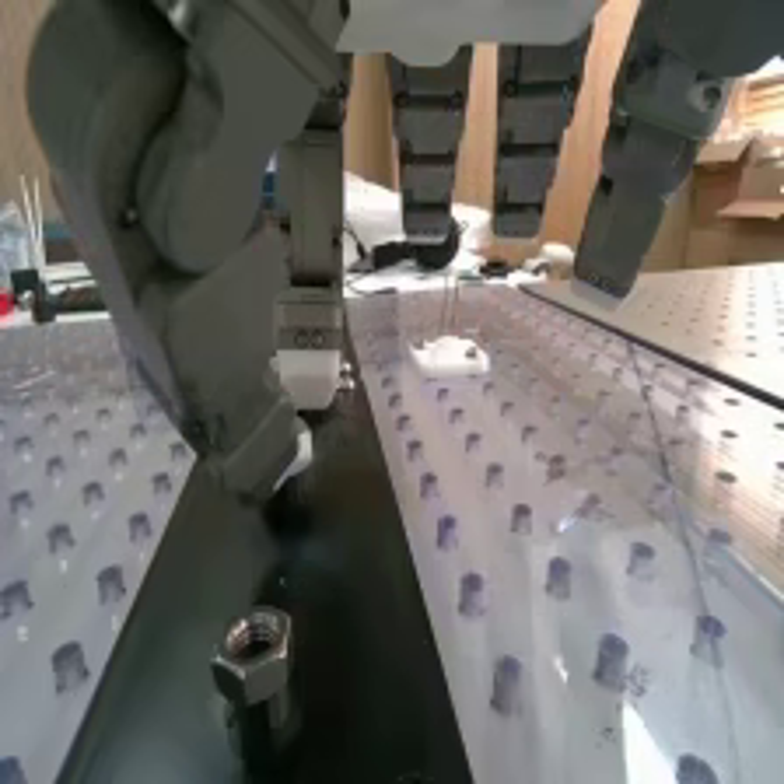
how wide the nut is? In m, please. Digits only.
0.012

How far is the nut from me, looking through this camera? In m, please. Digits only.
0.079

